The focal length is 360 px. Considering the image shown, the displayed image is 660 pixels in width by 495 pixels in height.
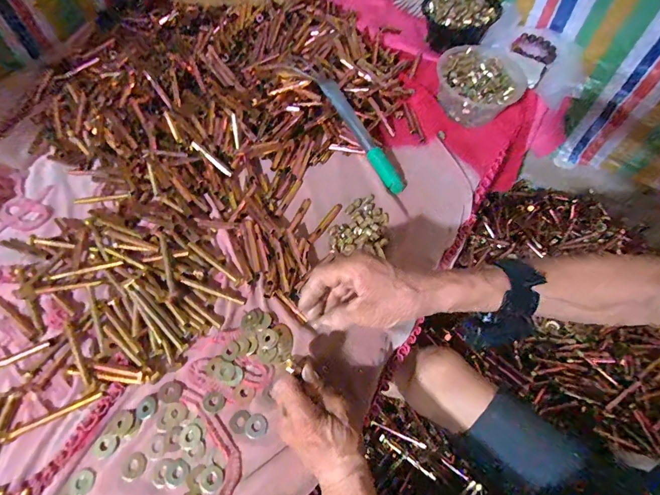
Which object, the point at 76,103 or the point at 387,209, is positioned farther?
the point at 76,103

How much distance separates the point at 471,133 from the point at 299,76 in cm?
33.9

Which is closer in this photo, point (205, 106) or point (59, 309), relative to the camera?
point (59, 309)

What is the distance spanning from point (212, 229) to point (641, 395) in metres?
0.909

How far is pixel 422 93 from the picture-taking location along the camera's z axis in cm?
72.7

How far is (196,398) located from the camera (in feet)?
1.427

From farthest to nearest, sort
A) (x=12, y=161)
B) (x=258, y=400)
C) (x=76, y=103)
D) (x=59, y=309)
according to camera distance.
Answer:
1. (x=76, y=103)
2. (x=12, y=161)
3. (x=59, y=309)
4. (x=258, y=400)

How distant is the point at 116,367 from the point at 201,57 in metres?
0.605

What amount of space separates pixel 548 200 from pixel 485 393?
755 millimetres

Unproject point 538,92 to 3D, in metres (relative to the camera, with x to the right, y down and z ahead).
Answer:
(0.438, -0.326, 0.753)

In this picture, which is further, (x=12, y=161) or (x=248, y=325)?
(x=12, y=161)

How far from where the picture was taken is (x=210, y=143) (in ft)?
2.056

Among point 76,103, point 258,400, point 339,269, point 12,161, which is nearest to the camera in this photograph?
point 339,269

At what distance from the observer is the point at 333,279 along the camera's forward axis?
36.0 centimetres

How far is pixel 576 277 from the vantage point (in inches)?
37.97

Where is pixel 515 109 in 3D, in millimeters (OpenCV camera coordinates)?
(349, -260, 672)

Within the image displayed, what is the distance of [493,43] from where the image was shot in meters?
0.796

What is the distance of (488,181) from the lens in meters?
0.665

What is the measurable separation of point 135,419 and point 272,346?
0.582ft

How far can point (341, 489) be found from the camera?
1.160 ft

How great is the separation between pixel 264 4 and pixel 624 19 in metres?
0.724

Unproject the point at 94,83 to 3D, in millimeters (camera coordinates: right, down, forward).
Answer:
(-483, -337, 732)

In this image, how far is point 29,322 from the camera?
48.9 cm
